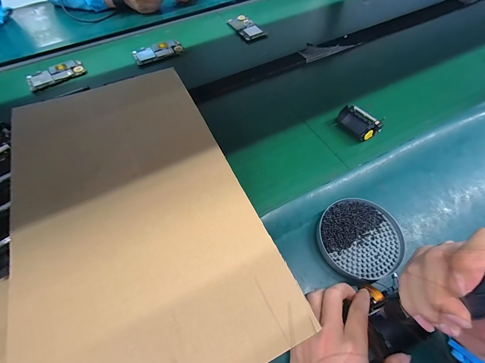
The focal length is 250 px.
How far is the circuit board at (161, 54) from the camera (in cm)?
62.6
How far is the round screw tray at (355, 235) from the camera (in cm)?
35.4
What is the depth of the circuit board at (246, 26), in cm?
68.1
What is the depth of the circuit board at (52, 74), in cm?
57.7
